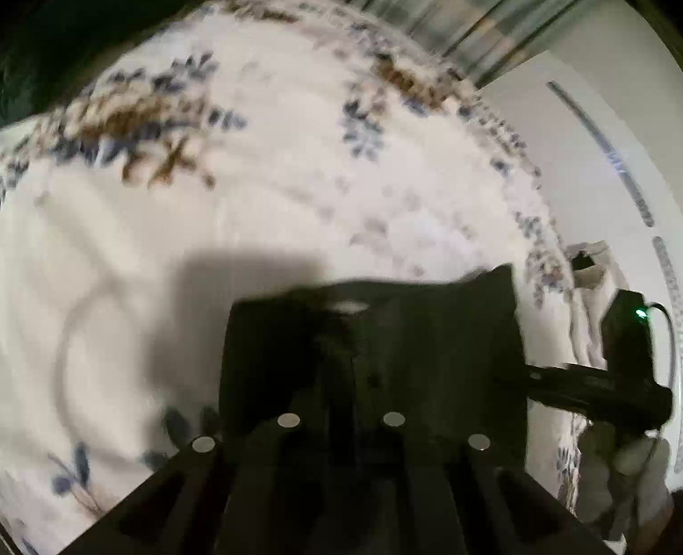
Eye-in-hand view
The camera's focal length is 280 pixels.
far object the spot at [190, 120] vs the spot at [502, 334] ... the spot at [502, 334]
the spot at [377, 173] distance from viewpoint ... 0.238 m
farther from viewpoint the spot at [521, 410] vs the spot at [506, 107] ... the spot at [506, 107]
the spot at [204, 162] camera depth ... 0.160 m
